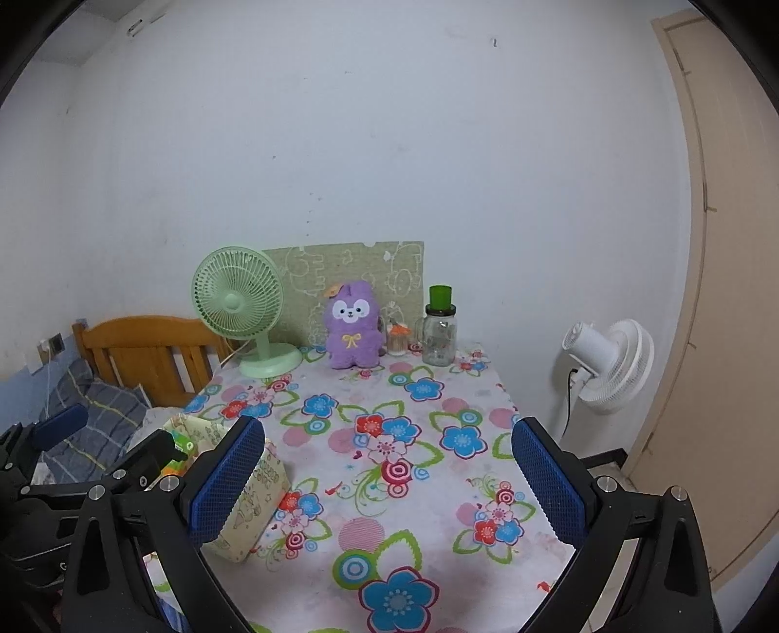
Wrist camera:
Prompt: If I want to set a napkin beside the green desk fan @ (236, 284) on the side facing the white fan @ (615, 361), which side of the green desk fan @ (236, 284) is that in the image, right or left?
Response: right

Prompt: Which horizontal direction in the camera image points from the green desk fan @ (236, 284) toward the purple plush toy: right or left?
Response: right

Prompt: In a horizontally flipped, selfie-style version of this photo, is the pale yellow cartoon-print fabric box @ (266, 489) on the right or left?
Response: right

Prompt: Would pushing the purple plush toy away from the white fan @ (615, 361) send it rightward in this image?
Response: no

